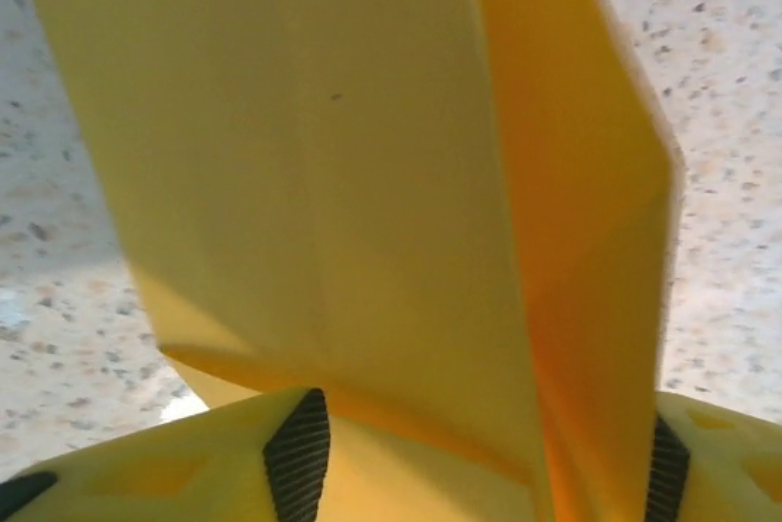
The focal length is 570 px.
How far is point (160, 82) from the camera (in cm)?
11.0
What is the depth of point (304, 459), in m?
0.088
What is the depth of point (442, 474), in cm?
13.1
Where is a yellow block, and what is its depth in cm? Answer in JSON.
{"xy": [382, 157], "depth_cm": 11.9}
